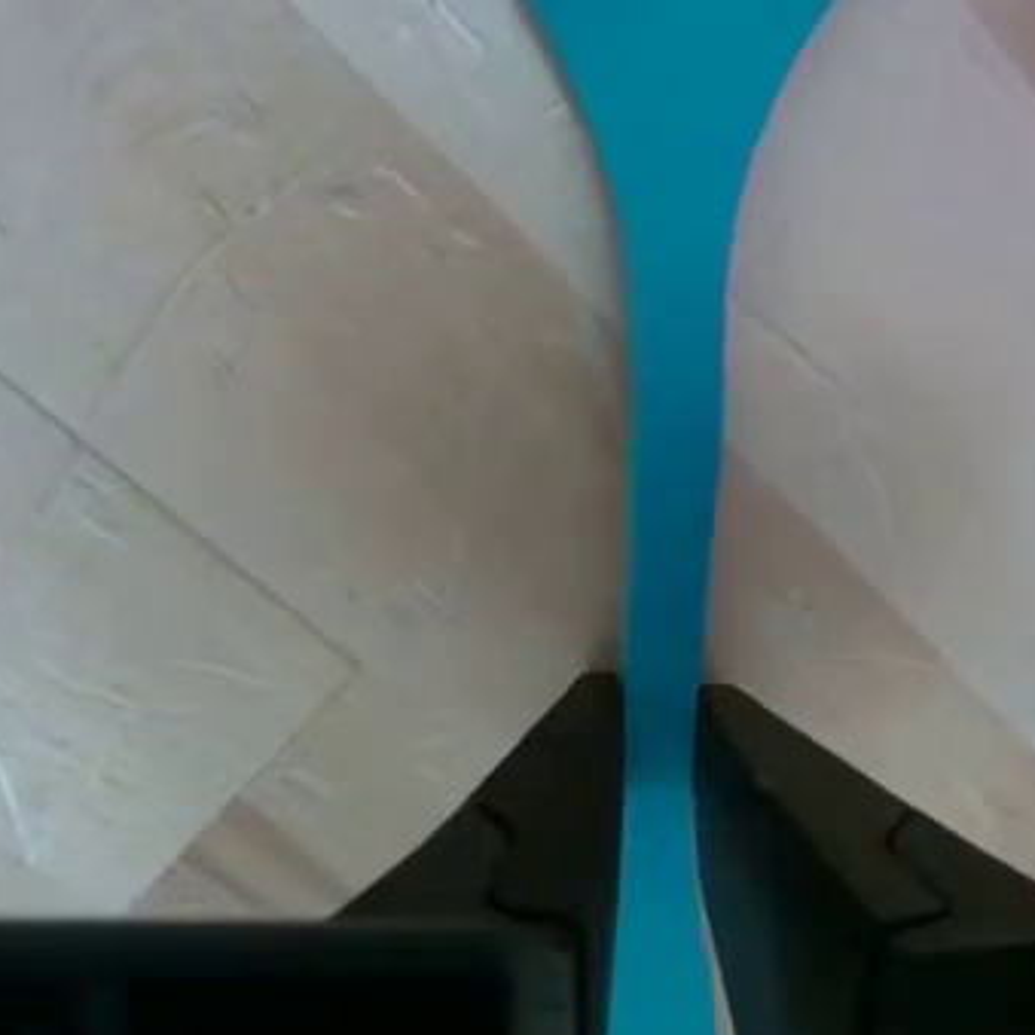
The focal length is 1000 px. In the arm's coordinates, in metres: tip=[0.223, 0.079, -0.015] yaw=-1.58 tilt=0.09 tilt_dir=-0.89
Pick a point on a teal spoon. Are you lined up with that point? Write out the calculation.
Teal spoon: pixel (673, 62)
Where the gripper would land: (664, 714)
Error right in the picture ≈ -0.002 m
Error up in the picture ≈ 0.066 m
Picture right, in the arm's axes = (cos(yaw), sin(yaw)) = (cos(-1.58), sin(-1.58)) = (-0.009, -1.000)
Picture up, in the arm's axes = (-sin(yaw), cos(yaw)) = (1.000, -0.009)
Move = error right × picture right + error up × picture up = -0.002 × (-0.009, -1.000) + 0.066 × (1.000, -0.009) = (0.066, 0.001) m
Target = tip + move = (0.223, 0.079) + (0.066, 0.001) = (0.289, 0.080) m
Length of the move = √(0.066² + 0.001²) = 0.066 m
Lined up (within 0.02 m)? 0.066 ≥ 0.02, so no
